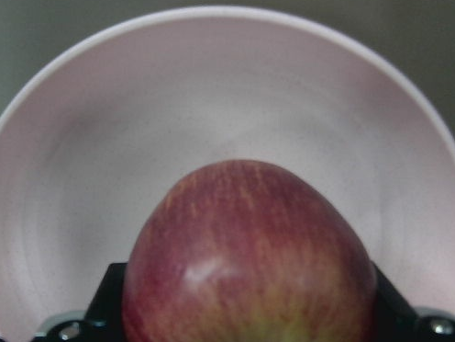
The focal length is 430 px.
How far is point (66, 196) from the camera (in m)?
0.180
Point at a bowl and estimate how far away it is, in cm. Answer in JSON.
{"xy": [168, 94], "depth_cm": 16.2}
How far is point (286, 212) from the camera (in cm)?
10.9
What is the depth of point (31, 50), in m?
0.167
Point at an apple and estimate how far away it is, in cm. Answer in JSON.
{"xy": [249, 292], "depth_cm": 9.6}
